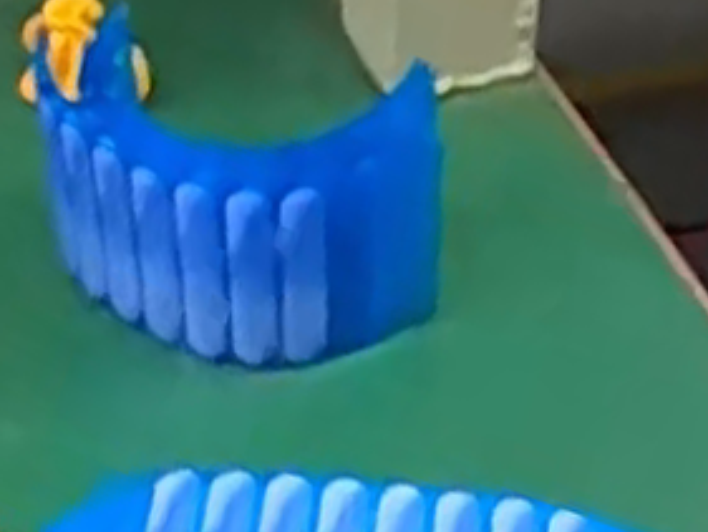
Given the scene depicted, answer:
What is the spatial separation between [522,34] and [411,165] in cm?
11.1

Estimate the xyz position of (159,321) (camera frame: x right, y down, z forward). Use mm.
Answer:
(-46, 13, 417)

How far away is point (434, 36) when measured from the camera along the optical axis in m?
0.475

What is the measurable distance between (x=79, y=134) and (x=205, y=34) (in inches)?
5.09

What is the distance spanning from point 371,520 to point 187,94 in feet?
0.568

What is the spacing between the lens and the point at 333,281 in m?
0.401

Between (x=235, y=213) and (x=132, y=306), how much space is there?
5.0cm

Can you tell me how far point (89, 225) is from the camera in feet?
1.345

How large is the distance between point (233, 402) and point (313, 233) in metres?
0.105

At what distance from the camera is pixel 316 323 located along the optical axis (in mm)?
409

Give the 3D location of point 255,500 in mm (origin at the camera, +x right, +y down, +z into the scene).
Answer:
(-21, 49, 367)

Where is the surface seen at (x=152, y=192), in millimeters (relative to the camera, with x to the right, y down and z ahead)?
(-45, -16, 394)

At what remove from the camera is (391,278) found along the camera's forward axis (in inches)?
16.06

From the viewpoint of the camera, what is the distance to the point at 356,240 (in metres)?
0.395

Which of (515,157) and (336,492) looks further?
(515,157)

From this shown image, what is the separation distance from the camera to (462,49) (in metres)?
0.483

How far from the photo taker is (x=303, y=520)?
1.187ft

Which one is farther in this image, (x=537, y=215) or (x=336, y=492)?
(x=537, y=215)

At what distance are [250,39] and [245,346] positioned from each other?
144 mm

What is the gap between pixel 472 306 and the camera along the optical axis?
0.507 meters
